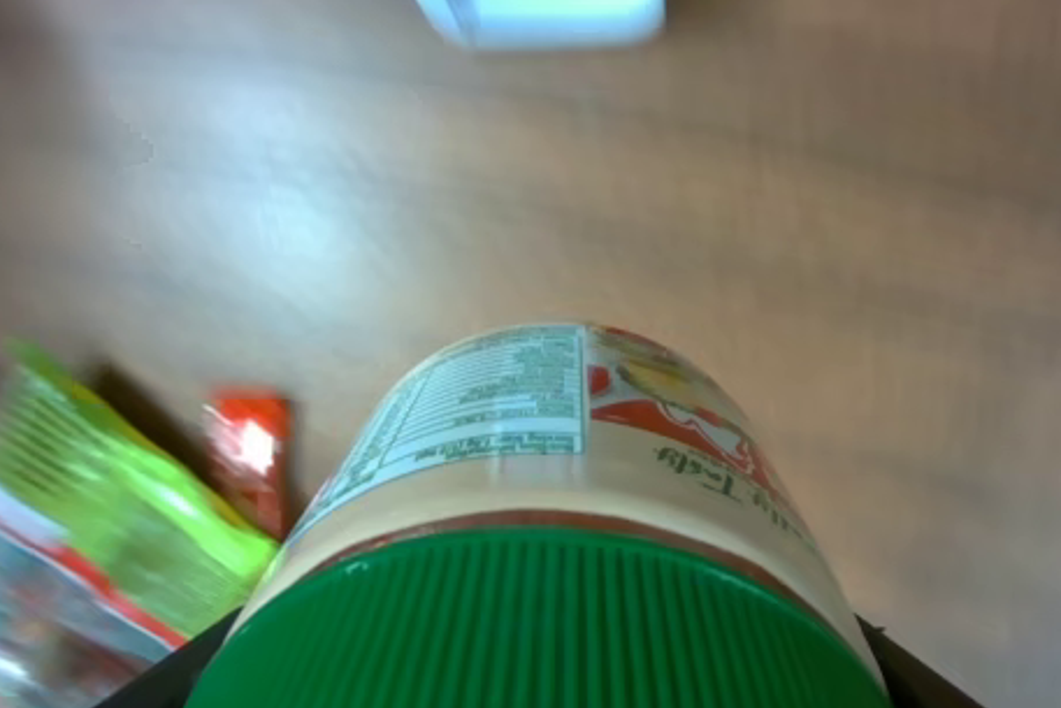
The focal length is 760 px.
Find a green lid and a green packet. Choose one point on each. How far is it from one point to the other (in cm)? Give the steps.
Green lid: pixel (495, 658), depth ≈ 5.4 cm
Green packet: pixel (103, 558), depth ≈ 31.6 cm
Difference across the image ≈ 19.4 cm
Depth difference = 31.6 - 5.4 = 26.2 cm
Distance = sqrt(difference across the image^2 + depth difference^2) = sqrt(19.4^2 + 26.2^2) = 32.6 cm
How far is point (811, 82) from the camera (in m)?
0.282
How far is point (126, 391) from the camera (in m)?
0.341
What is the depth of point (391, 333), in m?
0.315
